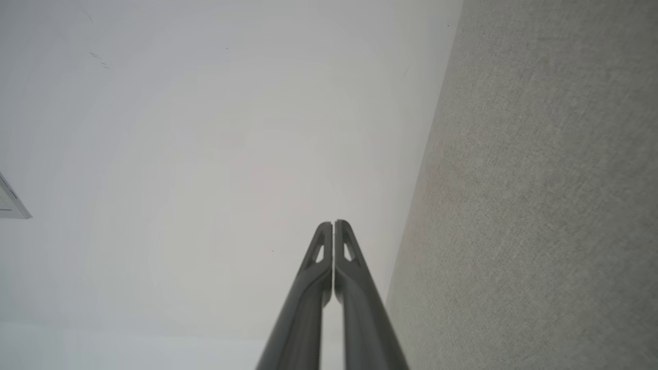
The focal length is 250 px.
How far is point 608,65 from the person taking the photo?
0.400 ft

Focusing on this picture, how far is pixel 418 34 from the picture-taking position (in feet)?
1.517

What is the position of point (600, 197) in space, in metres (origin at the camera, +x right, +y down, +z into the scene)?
(0.140, 0.006, 0.125)

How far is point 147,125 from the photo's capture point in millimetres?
519

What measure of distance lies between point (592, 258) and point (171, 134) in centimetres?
63.0

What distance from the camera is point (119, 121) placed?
51.4 centimetres

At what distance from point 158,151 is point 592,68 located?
0.655 metres

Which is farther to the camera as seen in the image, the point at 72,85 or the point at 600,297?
the point at 72,85

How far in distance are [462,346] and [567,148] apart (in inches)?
7.97

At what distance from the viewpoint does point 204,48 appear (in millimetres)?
463

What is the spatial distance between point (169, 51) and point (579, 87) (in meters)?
0.582

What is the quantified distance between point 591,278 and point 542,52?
14.5cm

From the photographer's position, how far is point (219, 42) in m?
0.460

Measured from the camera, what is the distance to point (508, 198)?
0.633ft

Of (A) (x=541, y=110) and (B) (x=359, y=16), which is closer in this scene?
(A) (x=541, y=110)

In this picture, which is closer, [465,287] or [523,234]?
[523,234]

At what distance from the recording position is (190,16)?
443 mm

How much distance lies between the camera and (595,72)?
129mm

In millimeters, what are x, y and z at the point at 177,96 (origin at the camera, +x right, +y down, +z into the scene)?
(-299, -177, 497)

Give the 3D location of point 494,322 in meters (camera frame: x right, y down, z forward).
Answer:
(0.133, 0.110, 0.200)

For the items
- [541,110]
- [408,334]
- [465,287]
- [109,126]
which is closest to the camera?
[541,110]

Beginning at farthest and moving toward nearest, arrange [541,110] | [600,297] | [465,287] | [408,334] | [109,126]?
[109,126], [408,334], [465,287], [541,110], [600,297]

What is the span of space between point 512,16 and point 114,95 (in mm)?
647
